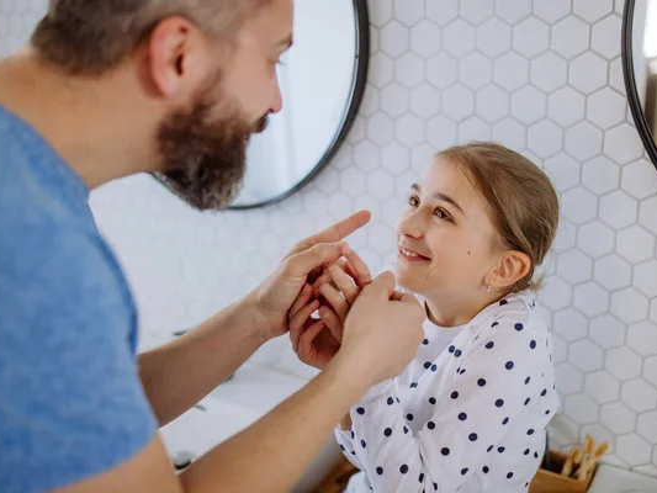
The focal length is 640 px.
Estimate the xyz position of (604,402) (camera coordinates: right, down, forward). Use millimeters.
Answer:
(526, 297, 1221)

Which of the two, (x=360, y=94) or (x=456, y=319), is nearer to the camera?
(x=456, y=319)

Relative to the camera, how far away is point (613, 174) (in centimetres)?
112

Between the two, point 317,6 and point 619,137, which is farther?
point 317,6

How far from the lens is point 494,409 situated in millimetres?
898

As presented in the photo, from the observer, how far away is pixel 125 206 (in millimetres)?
1833

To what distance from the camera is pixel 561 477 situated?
1.16 meters

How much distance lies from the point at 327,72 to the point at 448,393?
0.74 m

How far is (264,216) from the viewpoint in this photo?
1571 millimetres

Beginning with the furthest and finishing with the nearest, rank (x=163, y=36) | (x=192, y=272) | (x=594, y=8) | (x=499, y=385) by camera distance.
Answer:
1. (x=192, y=272)
2. (x=594, y=8)
3. (x=499, y=385)
4. (x=163, y=36)

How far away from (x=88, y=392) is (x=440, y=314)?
0.69 m

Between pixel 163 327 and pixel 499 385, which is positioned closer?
pixel 499 385

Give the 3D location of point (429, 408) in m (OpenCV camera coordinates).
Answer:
(0.16, 0.26, 1.02)

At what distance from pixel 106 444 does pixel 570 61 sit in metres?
0.97

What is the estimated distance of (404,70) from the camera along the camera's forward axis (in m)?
1.29

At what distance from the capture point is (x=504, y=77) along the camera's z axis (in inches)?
46.6

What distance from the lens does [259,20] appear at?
72cm

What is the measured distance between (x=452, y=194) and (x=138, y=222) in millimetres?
1095

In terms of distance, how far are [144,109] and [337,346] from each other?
1.56 feet

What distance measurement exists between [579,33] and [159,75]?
0.77 metres

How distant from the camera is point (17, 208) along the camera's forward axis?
549 mm

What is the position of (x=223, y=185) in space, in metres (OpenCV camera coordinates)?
(-0.13, -0.08, 0.81)

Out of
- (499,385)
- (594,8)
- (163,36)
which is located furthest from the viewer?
(594,8)
